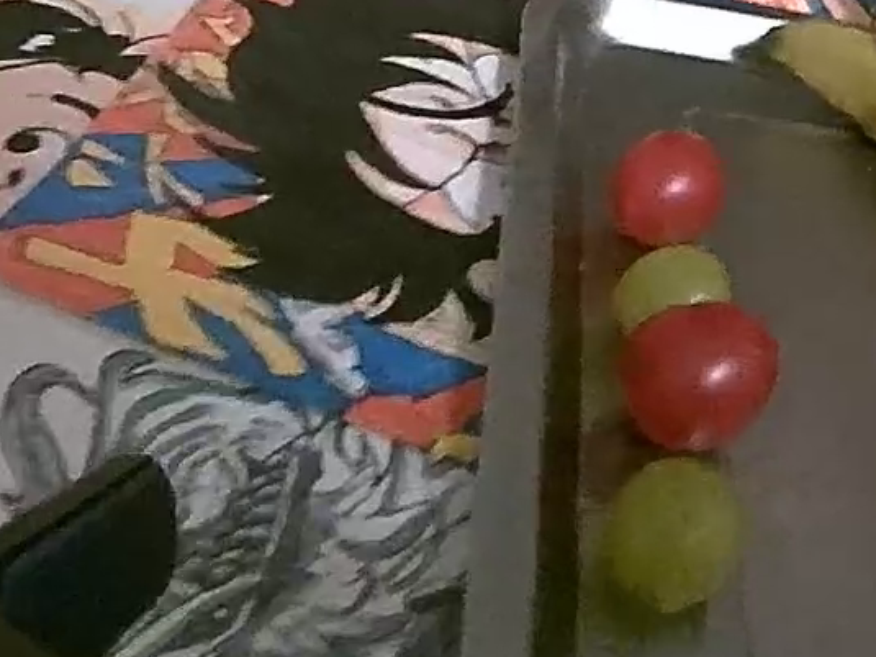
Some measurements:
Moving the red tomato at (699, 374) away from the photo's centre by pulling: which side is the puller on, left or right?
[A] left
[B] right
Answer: B
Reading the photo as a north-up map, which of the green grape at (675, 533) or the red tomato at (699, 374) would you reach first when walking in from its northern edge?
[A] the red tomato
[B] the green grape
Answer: A
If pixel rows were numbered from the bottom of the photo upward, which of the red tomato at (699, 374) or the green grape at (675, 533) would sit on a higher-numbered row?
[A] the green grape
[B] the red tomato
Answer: B
